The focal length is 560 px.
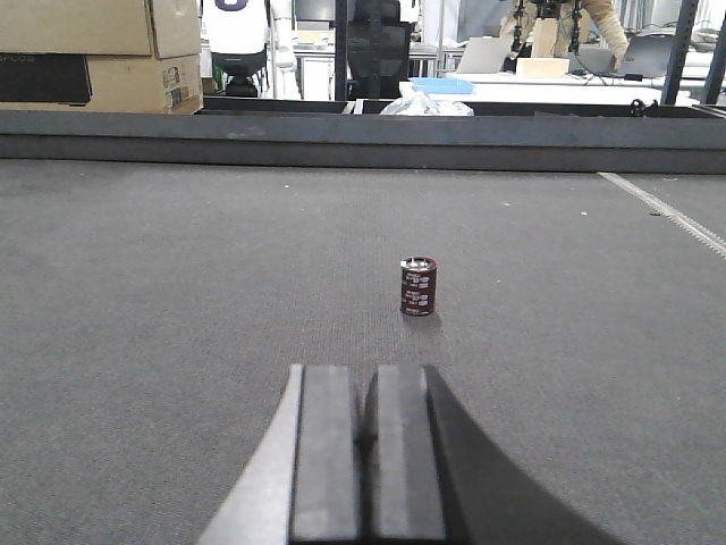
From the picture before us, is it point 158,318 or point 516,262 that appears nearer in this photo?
point 158,318

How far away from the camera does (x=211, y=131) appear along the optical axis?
2.873 ft

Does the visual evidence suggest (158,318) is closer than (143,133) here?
Yes

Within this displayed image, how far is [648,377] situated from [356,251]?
0.30 m

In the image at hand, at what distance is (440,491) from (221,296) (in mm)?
432

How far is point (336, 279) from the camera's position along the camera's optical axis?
52.4 cm

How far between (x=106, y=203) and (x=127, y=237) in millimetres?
131

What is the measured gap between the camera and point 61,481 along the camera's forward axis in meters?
0.29

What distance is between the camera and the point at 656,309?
18.85 inches

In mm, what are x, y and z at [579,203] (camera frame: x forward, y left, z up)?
(743, -286, 67)

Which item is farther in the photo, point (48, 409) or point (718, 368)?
point (718, 368)

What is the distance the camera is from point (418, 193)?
77.5 cm

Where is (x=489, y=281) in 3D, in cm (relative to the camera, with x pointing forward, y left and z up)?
(52.4, -11.9, -2.5)

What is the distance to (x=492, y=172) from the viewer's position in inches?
34.85

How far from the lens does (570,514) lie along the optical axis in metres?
0.07

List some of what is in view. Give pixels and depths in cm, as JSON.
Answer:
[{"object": "dark grey fabric-covered bench", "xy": [171, 318], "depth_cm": 45.4}]

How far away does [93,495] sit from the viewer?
11.30 inches

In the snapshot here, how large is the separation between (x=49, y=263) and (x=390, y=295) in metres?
0.33
